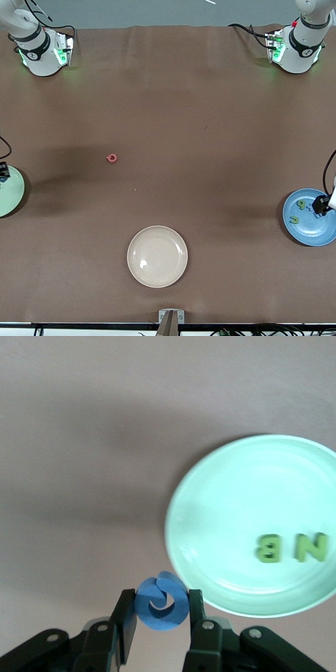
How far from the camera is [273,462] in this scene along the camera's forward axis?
26.2 centimetres

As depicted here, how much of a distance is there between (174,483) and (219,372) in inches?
4.52

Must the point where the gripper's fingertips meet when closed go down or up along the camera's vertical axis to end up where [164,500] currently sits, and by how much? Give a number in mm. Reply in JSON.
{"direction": "up", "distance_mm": 65}

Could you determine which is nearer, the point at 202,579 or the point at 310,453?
the point at 310,453

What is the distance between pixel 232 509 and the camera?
0.282 meters

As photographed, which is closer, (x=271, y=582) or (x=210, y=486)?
(x=210, y=486)

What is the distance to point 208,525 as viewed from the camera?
0.290 metres

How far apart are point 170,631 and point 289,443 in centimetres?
26.7

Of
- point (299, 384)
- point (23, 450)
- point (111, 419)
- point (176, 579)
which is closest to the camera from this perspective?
point (176, 579)

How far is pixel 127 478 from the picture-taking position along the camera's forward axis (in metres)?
0.290

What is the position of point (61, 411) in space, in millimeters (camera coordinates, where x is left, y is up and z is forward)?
(108, 93, 277)

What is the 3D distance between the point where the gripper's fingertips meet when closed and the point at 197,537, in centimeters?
13.7

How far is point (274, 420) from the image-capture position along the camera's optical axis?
25.4 centimetres

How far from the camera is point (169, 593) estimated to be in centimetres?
15.0

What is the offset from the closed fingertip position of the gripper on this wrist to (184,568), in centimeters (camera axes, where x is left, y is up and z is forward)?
(-2.2, -0.9, 12.9)

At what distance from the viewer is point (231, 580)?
30.5 cm

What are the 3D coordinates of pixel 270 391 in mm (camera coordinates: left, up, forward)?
(-95, 104, 247)

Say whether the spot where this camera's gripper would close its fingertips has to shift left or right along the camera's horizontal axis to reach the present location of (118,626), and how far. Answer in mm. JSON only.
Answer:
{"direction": "left", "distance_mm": 18}

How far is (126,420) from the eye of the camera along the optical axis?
27.2 cm

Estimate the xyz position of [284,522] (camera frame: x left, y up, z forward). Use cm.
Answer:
(-12.3, -2.0, 28.0)

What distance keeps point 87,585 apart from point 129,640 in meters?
0.223

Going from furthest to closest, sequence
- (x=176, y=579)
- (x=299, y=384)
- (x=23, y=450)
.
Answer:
(x=23, y=450) > (x=299, y=384) > (x=176, y=579)

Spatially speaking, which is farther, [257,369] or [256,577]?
[256,577]

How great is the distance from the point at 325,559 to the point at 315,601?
0.045 meters

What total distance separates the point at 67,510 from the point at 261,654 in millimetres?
266

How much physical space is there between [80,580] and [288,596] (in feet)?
0.809

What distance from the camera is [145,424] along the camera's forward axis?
0.270m
